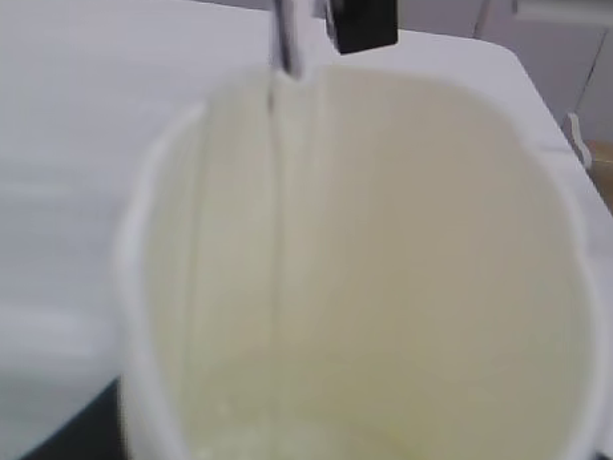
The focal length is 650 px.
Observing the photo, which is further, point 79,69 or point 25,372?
point 79,69

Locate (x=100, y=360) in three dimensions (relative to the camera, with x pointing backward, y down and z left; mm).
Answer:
(-192, 38, 60)

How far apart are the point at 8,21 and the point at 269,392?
0.35m

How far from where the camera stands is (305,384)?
6.38 inches

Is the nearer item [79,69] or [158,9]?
[79,69]

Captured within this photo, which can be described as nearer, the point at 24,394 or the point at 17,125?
the point at 24,394

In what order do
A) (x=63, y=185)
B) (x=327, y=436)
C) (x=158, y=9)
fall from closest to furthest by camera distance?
(x=327, y=436), (x=63, y=185), (x=158, y=9)

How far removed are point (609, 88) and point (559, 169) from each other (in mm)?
1375

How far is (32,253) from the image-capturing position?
22.8cm

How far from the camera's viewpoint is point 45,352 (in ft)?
0.63

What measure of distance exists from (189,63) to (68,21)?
3.73 inches

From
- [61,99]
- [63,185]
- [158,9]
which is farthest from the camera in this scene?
[158,9]

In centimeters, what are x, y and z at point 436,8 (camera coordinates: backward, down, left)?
(-129.1, -43.8, -25.7)

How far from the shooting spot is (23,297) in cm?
20.9

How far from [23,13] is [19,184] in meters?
0.21

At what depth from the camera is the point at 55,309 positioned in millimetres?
207

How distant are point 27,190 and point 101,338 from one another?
0.09m

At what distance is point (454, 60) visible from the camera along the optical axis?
45.1 cm

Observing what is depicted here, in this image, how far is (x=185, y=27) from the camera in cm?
44.1

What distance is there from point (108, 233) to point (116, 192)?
0.03 metres

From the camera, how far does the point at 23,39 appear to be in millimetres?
388

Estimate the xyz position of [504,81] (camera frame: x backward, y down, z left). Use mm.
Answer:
(-426, -97, -129)

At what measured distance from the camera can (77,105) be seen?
0.33 metres
